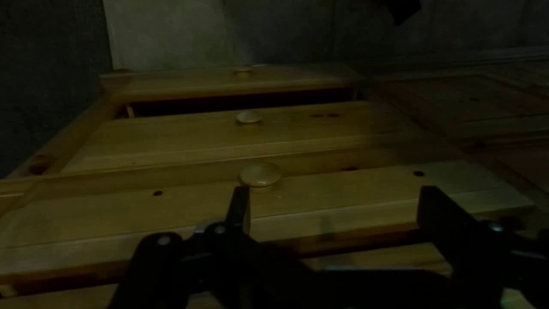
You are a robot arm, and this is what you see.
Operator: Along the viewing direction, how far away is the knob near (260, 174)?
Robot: Around 33.5 cm.
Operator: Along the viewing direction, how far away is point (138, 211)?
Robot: Around 30.7 cm.
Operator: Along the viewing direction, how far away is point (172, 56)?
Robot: Around 88.2 cm.
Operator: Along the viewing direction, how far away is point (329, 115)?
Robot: Around 55.4 cm.
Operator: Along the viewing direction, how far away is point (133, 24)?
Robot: Around 83.7 cm.
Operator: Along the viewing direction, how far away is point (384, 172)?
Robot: Around 35.5 cm.
